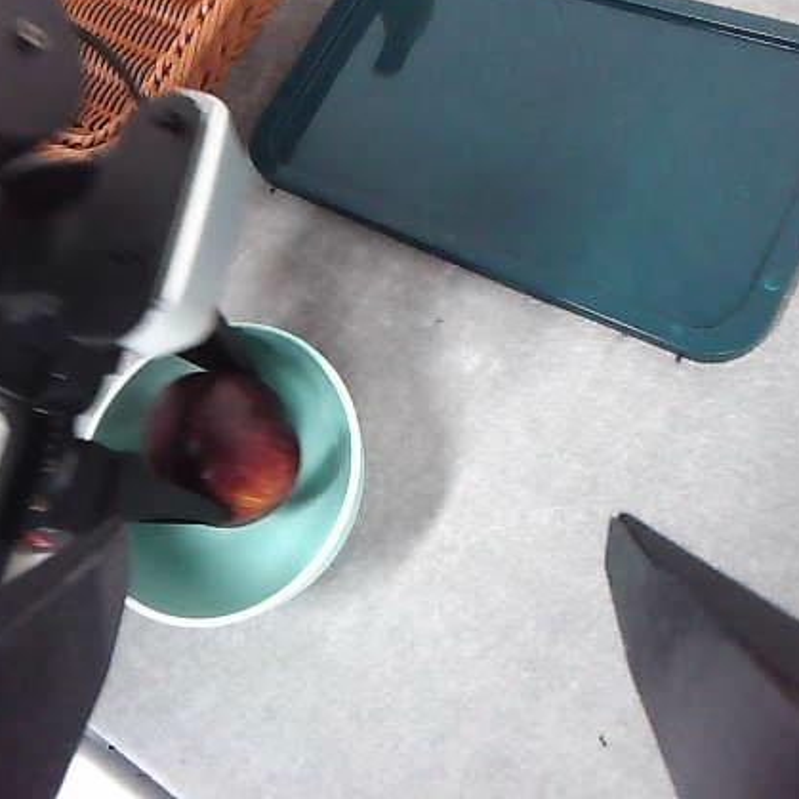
Looking from the dark green tray located at (626, 151) in the image, is the teal bowl located at (197, 574) up or down? Return JSON.
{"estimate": "down"}
Moving the dark green tray located at (626, 151) toward the teal bowl located at (197, 574): is that a move to the left or to the right in this view? Return JSON.
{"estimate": "left"}
Determine whether a 0.38m forward translation of the gripper leaves the fingertips short of the point level with the dark green tray located at (626, 151). Return JSON.
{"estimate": false}
